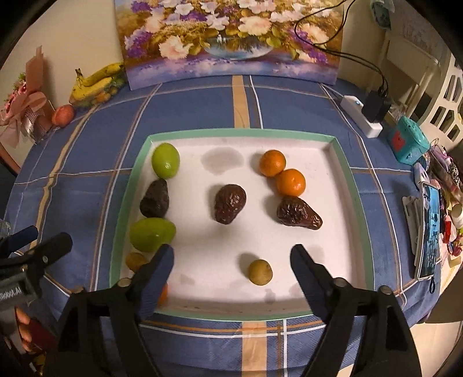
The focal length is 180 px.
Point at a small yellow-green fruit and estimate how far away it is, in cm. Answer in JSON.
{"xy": [260, 272], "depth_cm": 16.0}
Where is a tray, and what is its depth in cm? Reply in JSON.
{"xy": [243, 133], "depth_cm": 23.8}
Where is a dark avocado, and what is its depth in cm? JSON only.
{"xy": [155, 199], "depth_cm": 18.4}
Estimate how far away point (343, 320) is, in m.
0.046
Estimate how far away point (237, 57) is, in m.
0.334
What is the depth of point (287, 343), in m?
0.136
